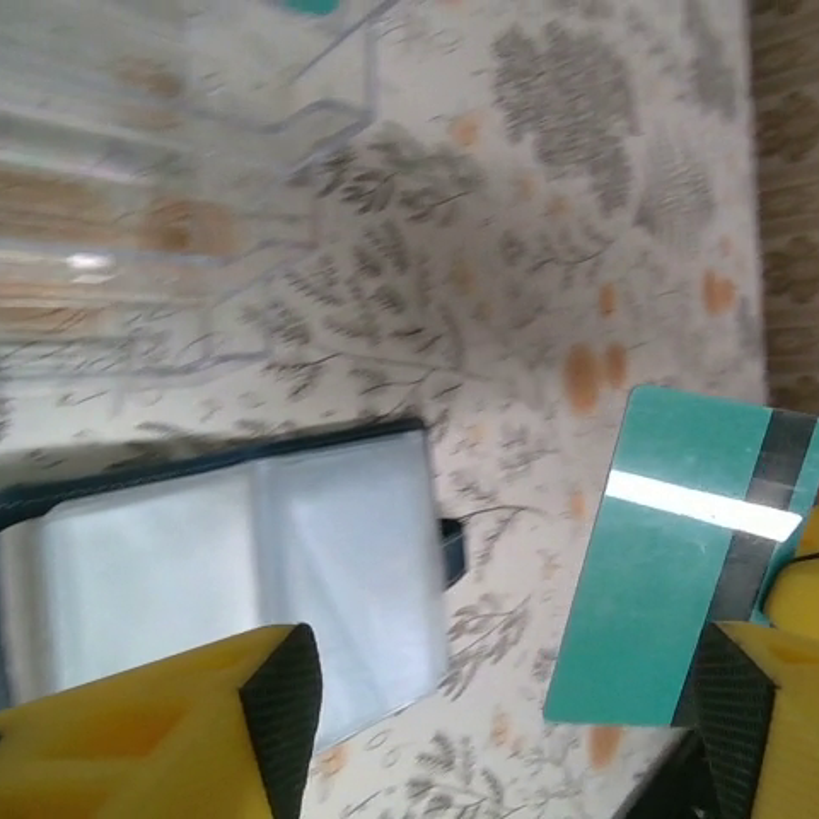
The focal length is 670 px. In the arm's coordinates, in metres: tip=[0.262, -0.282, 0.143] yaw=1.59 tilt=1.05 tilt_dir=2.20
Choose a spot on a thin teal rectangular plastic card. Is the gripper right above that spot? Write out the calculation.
Thin teal rectangular plastic card: pixel (662, 579)
Where the gripper would land: (116, 576)
Error right in the picture ~ 0.072 m
Error up in the picture ~ -0.002 m
Picture right, in the arm's axes = (cos(yaw), sin(yaw)) = (cos(1.59), sin(1.59)) = (-0.019, 1.000)
Picture up, in the arm's axes = (-sin(yaw), cos(yaw)) = (-1.000, -0.019)
Move = error right * picture right + error up * picture up = 0.072 * (-0.019, 1.000) + (-0.002) * (-1.000, -0.019) = (0.001, 0.072) m
Target = tip + move = (0.262, -0.282) + (0.001, 0.072) = (0.263, -0.210) m
Distance to move = sqrt(0.001**2 + 0.072**2) = 0.072 m
Lined up (within 0.02 m)? 0.072 >= 0.02, so no
